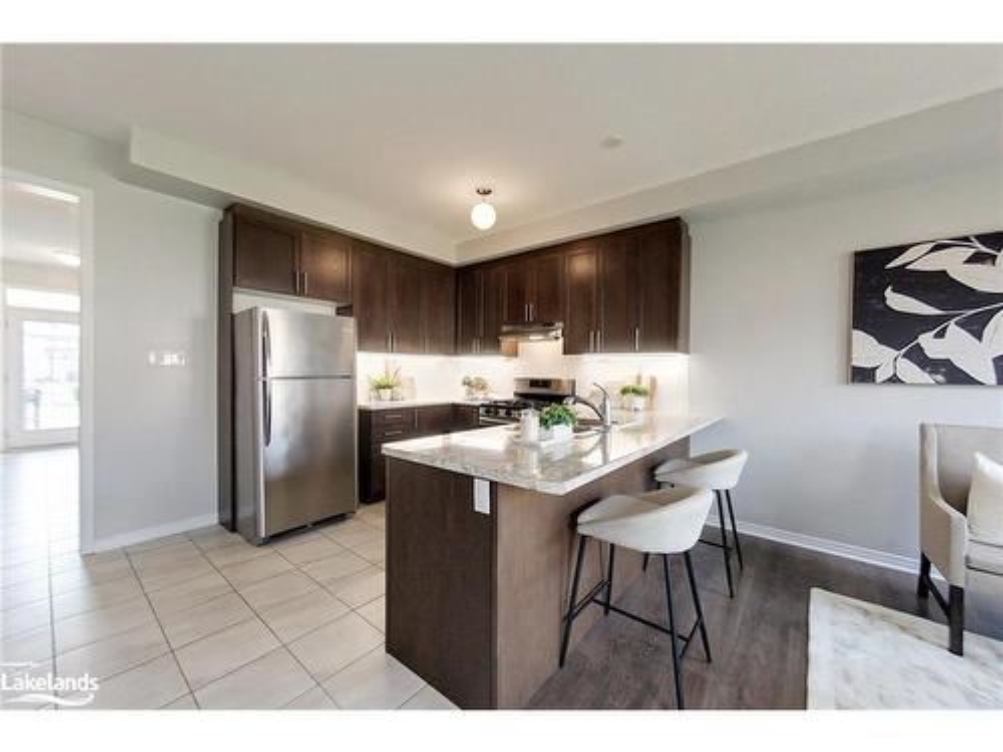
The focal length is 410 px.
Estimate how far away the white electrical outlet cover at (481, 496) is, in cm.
148.4
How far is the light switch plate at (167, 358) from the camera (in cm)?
315.8
